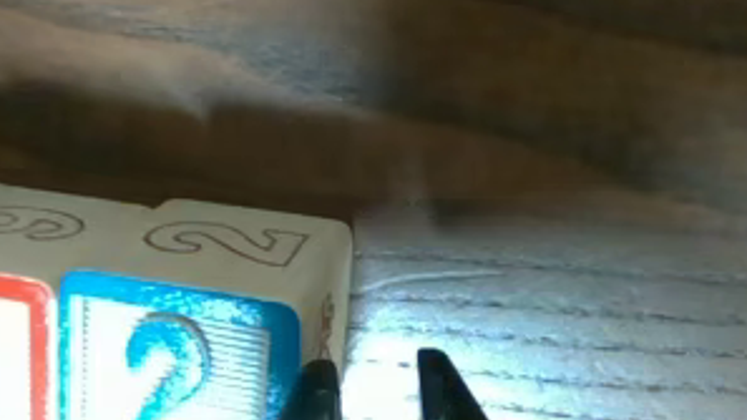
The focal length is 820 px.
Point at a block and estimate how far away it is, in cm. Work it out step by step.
Pixel: (202, 303)
Endpoints: (62, 342), (299, 373)
Apparent size = sqrt((299 - 62)**2 + (373 - 342)**2) = 239 px
Actual size ~ 2.8 cm
Distance from the camera = focal length * actual size / apparent size = 820 * 2.8 / 239 = 9.6 cm
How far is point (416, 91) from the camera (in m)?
0.113
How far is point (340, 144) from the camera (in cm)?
11.6
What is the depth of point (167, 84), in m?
0.119
